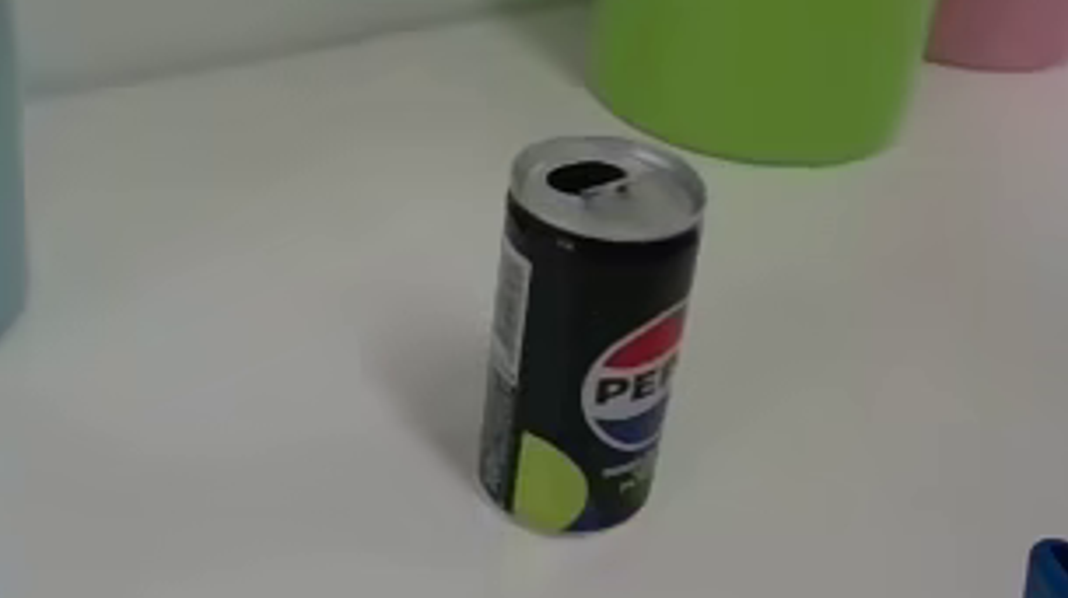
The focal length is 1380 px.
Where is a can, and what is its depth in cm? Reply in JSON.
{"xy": [597, 264], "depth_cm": 34.6}
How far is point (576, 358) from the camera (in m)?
0.361
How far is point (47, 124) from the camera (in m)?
0.565
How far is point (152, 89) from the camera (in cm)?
59.7
